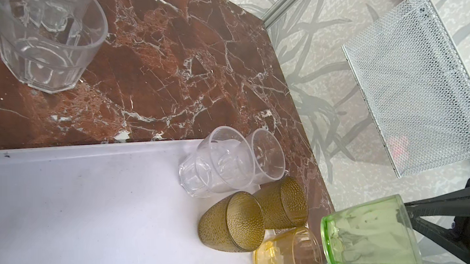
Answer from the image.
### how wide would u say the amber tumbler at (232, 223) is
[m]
0.091 metres

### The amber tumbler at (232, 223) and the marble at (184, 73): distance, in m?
0.281 metres

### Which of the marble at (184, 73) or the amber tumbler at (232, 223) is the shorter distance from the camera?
the amber tumbler

